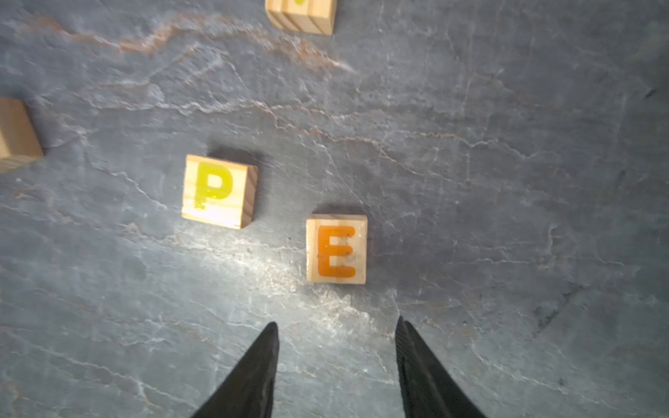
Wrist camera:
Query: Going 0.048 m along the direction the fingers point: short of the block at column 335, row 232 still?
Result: no
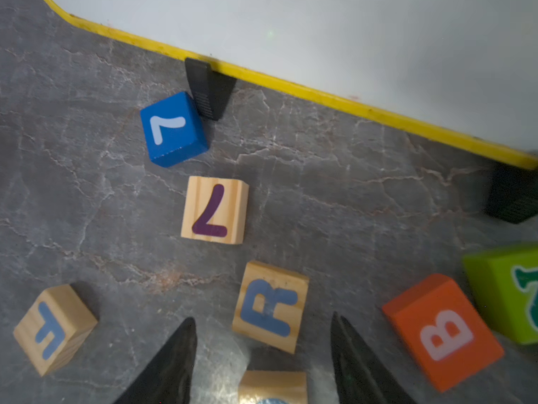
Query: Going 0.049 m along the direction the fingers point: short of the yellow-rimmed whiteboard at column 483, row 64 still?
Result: no
